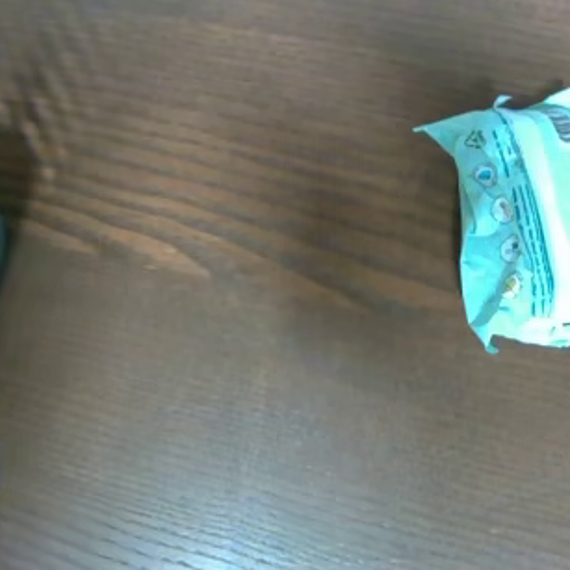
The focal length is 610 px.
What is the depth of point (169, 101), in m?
0.33
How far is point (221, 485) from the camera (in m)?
0.27
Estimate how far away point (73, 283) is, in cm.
30.5
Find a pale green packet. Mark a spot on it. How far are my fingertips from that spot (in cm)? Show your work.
Where the fingertips would meet: at (276, 450), depth ≈ 9.5 cm
Pale green packet: at (546, 294), depth ≈ 24.7 cm
Forward = object depth - fingertip depth = 24.7 - 9.5 = 15.2 cm
Right of the fingertips ≈ 11.0 cm
Down from the fingertips ≈ -1.0 cm
Total distance = sqrt(forward^2 + right^2 + down^2) = sqrt(15.2^2 + 11.0^2 + (-1.0)^2) = 18.8 cm
